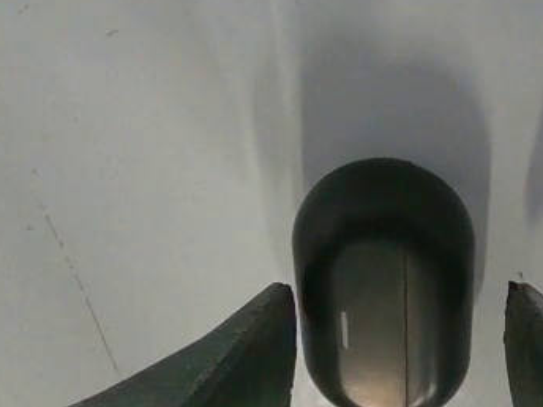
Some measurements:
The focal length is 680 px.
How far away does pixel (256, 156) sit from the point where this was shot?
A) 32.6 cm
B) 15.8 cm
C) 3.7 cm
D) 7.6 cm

B

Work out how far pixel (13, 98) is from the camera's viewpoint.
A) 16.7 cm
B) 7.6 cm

A

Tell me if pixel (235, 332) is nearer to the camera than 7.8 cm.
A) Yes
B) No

B

